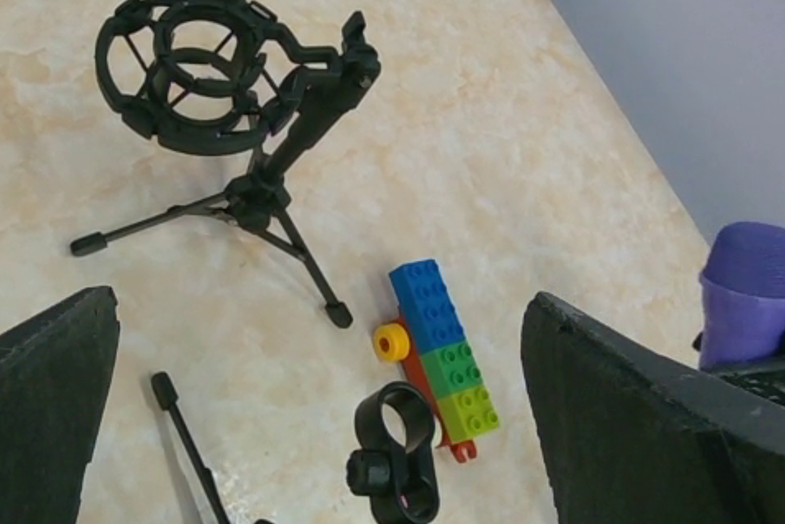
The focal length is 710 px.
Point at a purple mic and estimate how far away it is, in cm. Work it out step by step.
Pixel: (752, 275)
Endpoints: (752, 222), (752, 360)
Size in the image = 360 - 222 = 138 px
True size ≈ 7.4 cm
Depth = focal length · true size / size in the image = 710 · 7.4 / 138 = 38.1 cm
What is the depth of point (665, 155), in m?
0.88
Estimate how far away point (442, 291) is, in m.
0.52
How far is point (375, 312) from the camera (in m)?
0.54
